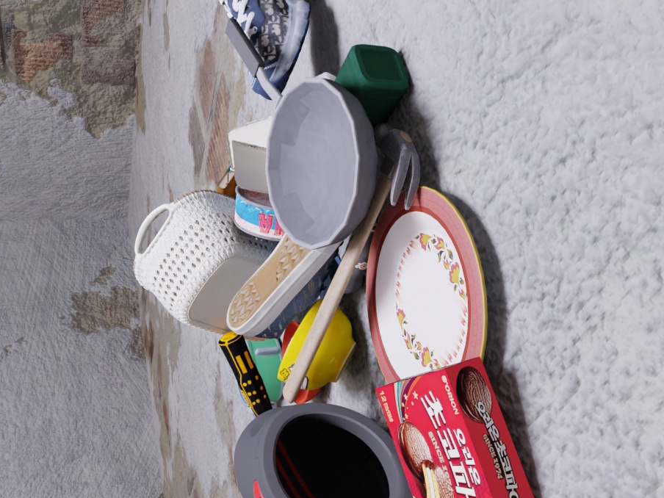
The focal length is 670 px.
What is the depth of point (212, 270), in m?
0.910
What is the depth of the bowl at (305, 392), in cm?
98.5
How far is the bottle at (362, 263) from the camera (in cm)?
79.4
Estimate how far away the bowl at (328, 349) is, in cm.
84.9
